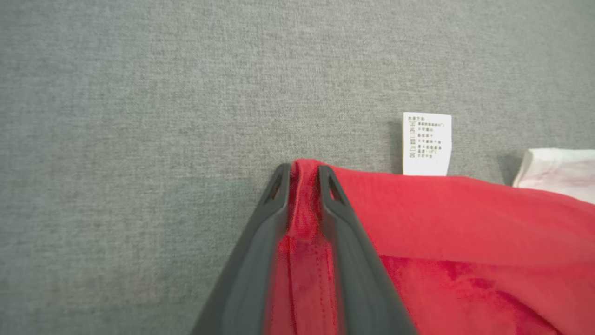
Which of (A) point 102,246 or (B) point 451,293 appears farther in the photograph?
(B) point 451,293

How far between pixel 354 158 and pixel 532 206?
0.343ft

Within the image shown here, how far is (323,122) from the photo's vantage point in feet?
0.361

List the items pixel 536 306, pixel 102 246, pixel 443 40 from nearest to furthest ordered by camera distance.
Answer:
pixel 102 246, pixel 536 306, pixel 443 40

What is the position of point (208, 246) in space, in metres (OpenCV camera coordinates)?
(-0.035, 0.035, 0.092)

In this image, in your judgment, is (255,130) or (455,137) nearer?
(255,130)

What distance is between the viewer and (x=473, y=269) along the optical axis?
4.27 inches

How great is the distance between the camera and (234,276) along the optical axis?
0.057 metres

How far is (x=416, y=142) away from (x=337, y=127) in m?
0.039

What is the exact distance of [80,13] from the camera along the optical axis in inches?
3.89

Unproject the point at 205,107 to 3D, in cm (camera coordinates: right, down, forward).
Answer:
(-4.0, -2.3, 10.1)

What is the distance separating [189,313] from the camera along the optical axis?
8.7cm

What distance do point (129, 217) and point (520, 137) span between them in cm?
21.5

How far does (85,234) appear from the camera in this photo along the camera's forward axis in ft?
0.276

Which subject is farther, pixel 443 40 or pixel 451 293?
pixel 443 40

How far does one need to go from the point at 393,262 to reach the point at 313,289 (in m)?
0.040

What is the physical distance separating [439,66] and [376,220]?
0.101m

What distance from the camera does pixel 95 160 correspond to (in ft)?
0.292

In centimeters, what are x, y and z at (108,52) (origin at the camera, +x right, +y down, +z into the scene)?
(-8.3, -4.8, 9.8)

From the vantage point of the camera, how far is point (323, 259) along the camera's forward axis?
3.95 inches

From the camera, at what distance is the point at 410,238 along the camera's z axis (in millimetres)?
104

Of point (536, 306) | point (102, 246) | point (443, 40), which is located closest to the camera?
point (102, 246)

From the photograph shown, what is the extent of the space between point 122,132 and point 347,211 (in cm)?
9.5
